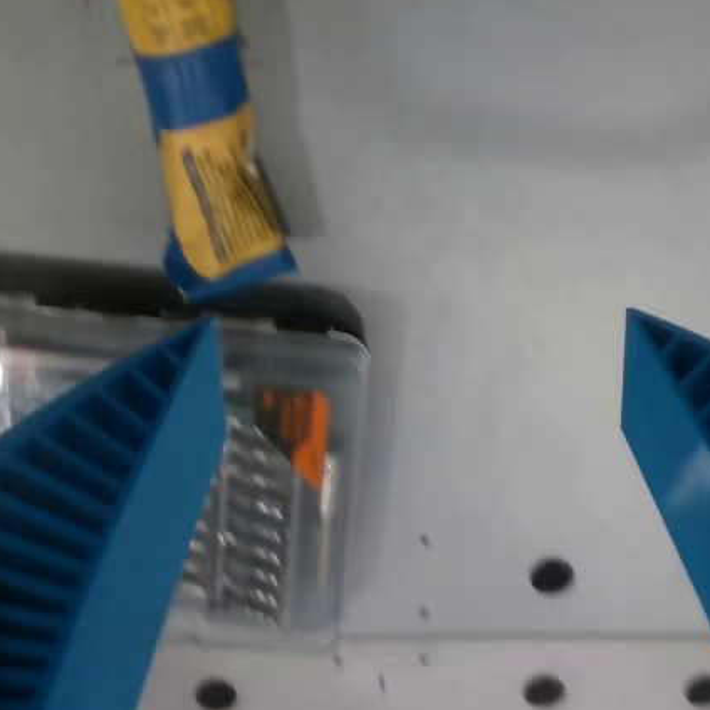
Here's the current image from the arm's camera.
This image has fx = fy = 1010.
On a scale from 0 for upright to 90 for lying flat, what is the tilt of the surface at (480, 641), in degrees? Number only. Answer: 90
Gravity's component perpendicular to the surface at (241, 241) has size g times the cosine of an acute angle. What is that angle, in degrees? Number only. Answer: 34
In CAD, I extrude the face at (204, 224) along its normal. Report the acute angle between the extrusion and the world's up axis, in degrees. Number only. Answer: 12
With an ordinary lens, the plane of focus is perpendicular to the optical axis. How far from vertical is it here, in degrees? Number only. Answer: 64
